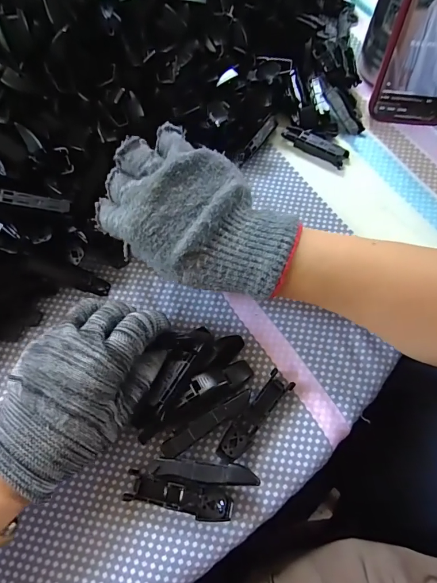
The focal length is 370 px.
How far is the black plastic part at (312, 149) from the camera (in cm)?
34.3
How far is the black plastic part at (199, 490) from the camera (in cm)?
23.7
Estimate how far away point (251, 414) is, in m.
0.251
